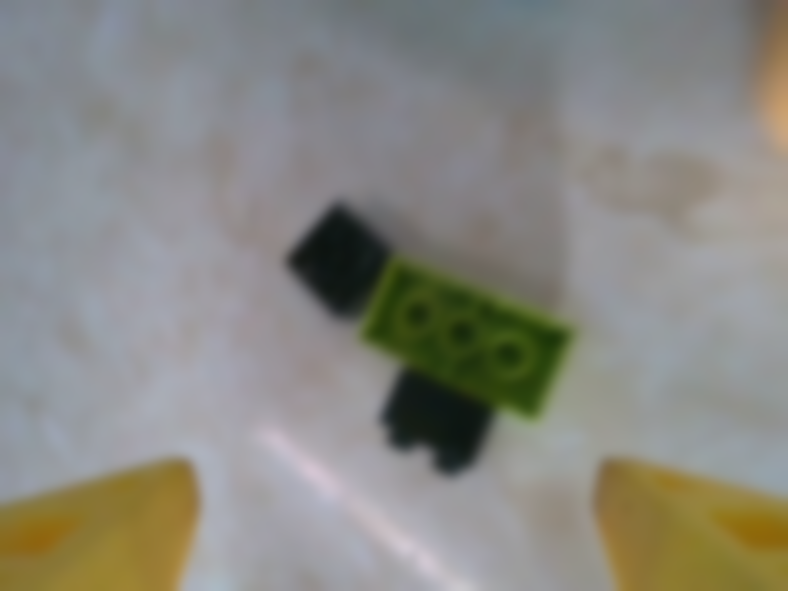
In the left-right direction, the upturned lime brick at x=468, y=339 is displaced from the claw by 2.4 cm right.
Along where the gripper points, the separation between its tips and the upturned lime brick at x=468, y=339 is 6.7 cm.
